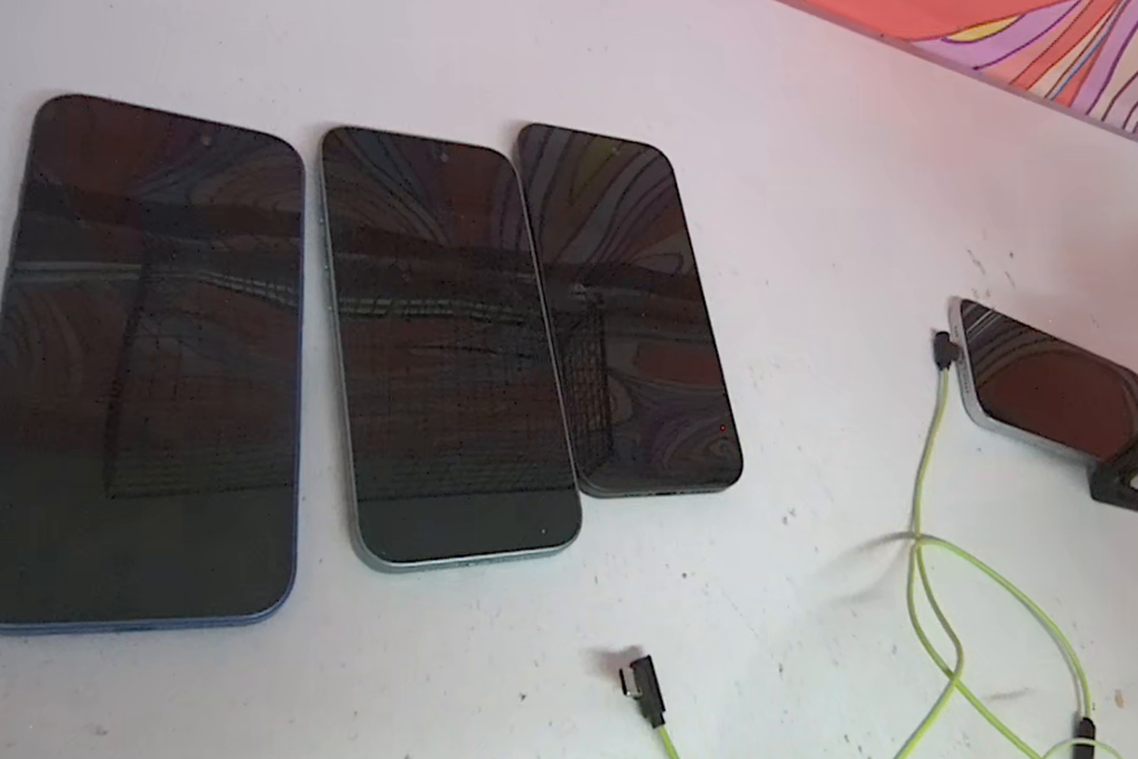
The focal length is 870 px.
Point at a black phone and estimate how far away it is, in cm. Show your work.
Position in the image: (444, 354)
Edge pixels: (429, 138), (472, 559)
Size in the image = sqrt((472 - 429)^2 + (559 - 138)^2) = 423 px
Actual size ≈ 14.8 cm
Depth = focal length * actual size / size in the image = 870 * 14.8 / 423 = 30.4 cm
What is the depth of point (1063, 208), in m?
0.58
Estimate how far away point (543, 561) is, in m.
0.28
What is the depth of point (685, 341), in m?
0.34
